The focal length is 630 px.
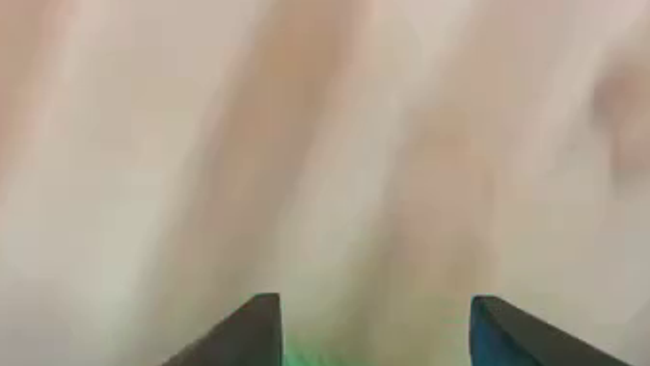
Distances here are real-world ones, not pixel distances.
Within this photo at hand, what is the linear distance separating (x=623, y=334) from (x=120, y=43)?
186mm

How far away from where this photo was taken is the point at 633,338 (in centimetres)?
21.4

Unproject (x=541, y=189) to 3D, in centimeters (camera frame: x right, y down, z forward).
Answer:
(6.6, 0.2, 19.0)

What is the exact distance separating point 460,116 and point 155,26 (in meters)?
0.09

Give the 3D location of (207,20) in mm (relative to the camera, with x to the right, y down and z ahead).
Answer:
(-30, -41, 161)

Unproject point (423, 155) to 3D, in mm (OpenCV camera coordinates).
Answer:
(28, -8, 181)

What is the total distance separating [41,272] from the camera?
0.586 feet

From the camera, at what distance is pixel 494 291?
20.0 cm

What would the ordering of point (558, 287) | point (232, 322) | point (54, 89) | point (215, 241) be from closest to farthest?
1. point (232, 322)
2. point (54, 89)
3. point (215, 241)
4. point (558, 287)

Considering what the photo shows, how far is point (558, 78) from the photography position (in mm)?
178

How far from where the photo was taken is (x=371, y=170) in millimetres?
181

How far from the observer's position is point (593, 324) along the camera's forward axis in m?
0.21

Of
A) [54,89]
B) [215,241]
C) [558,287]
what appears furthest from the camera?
[558,287]

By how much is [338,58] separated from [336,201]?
4.1 cm

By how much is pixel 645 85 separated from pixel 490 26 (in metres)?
0.05

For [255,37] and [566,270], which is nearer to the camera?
[255,37]

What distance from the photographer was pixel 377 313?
198 millimetres

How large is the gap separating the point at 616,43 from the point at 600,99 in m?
0.02

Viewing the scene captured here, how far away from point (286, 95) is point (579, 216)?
9.9 centimetres

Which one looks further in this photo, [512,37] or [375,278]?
[375,278]

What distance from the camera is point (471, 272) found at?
197 millimetres

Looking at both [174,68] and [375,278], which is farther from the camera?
[375,278]

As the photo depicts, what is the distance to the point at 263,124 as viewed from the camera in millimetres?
172
